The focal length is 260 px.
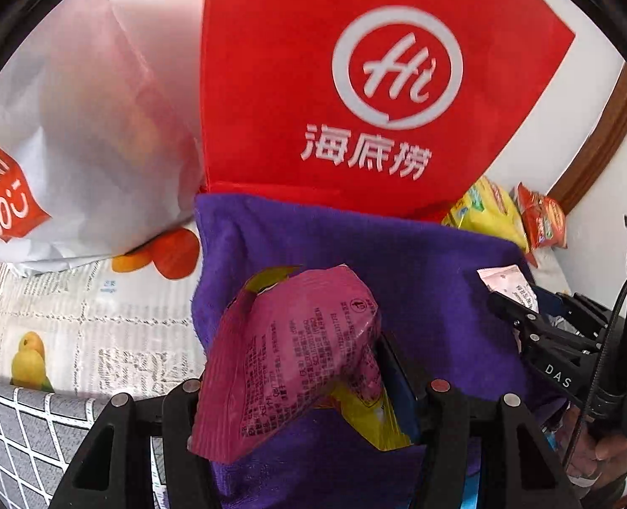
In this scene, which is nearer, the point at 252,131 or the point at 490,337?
the point at 252,131

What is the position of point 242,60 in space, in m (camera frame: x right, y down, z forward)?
(-0.037, -0.104, 0.105)

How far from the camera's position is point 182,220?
0.20 m

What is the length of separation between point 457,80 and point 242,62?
0.13 meters

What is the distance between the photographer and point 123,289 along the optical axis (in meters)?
0.16

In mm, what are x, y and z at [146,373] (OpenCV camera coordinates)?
(-112, 77, 132)

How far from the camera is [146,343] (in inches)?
5.66

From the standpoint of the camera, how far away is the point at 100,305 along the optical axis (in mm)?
147

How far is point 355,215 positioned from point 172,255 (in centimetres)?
15.2

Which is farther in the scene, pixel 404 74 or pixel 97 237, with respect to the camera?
pixel 97 237

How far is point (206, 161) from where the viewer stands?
0.16 metres

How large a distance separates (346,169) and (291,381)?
5.98 inches

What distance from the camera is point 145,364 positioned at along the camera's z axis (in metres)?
0.14

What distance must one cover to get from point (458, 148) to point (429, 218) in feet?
0.26

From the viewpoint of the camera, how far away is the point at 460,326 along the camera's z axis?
0.20m

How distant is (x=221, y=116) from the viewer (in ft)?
0.43

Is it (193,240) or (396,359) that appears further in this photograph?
(193,240)

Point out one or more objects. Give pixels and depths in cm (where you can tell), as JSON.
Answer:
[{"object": "purple cloth", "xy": [424, 266], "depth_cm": 22.5}, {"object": "yellow packet", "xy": [367, 418], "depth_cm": 8.2}, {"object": "white plastic bag", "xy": [89, 146]}, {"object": "magenta snack packet", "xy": [294, 355], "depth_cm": 7.2}, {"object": "red paper bag", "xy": [361, 103], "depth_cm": 13.7}]
